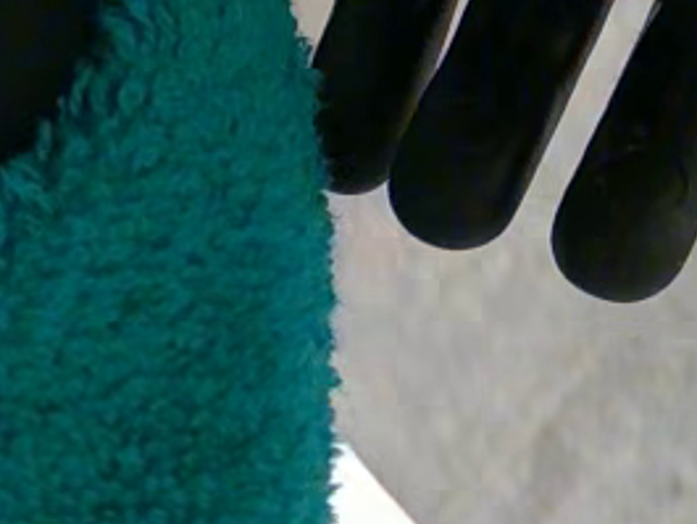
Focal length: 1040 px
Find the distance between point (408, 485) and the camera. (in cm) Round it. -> Approximately 76 cm.
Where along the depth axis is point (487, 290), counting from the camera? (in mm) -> Approximately 753 mm.
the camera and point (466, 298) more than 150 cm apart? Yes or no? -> no
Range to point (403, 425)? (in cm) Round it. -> I'd say 77 cm.
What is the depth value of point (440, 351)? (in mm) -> I'd estimate 765 mm.
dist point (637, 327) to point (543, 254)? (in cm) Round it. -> Looks like 8 cm.
